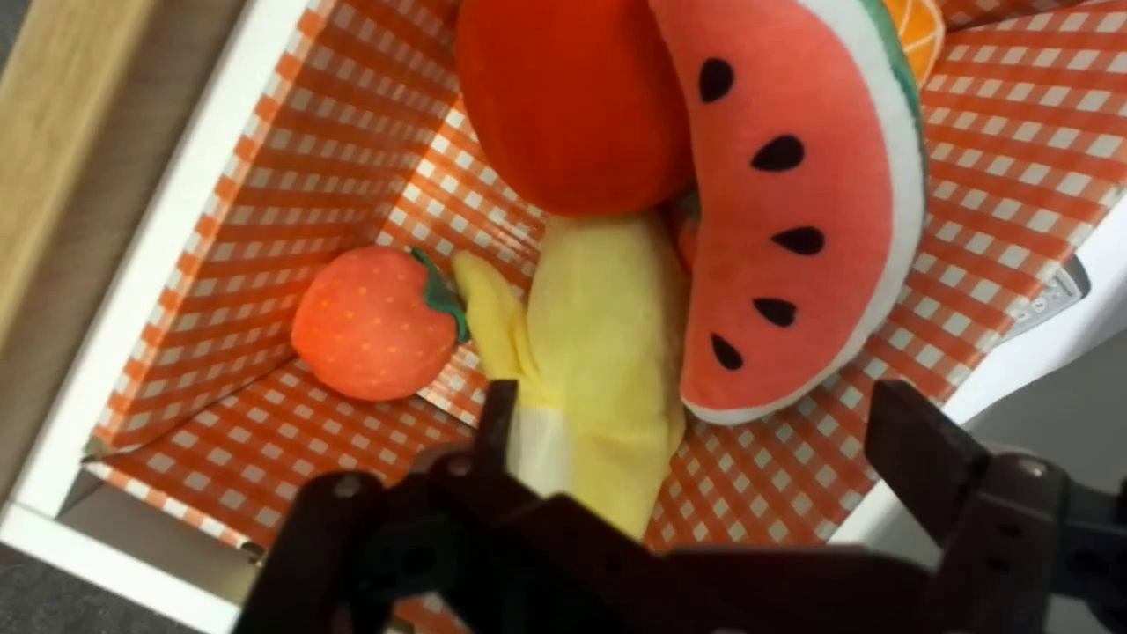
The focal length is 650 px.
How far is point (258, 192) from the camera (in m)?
0.153
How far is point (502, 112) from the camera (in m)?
0.178
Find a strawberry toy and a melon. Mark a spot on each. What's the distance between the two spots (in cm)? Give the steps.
Strawberry toy: pixel (381, 328), depth ≈ 20.8 cm
Melon: pixel (796, 80), depth ≈ 13.5 cm
Gap in the image plane ≈ 12.0 cm
Depth gap = 20.8 - 13.5 = 7.3 cm
Distance = sqrt(gap in the image plane^2 + depth gap^2) = sqrt(12.0^2 + 7.3^2) = 14.0 cm
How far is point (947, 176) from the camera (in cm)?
19.6
